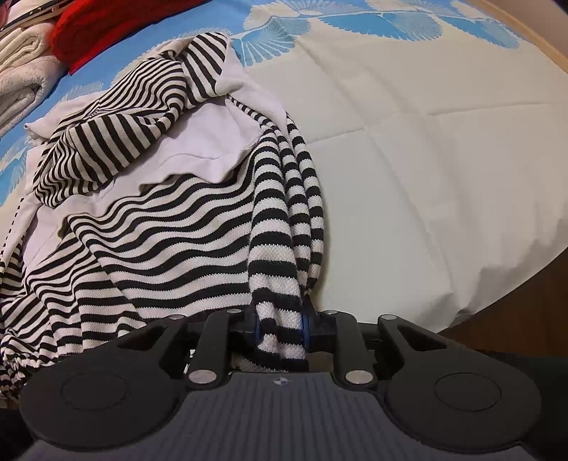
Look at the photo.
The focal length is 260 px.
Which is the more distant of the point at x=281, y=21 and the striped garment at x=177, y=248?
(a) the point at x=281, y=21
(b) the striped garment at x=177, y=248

(a) the point at x=281, y=21

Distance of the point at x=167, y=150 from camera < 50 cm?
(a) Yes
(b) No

(a) Yes

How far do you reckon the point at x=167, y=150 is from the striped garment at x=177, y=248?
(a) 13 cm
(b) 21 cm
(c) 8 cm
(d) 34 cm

(a) 13 cm

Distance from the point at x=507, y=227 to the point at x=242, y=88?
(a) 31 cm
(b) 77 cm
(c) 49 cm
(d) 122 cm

(a) 31 cm

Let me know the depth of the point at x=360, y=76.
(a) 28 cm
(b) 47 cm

(a) 28 cm

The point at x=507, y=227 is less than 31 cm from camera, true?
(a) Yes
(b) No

(a) Yes

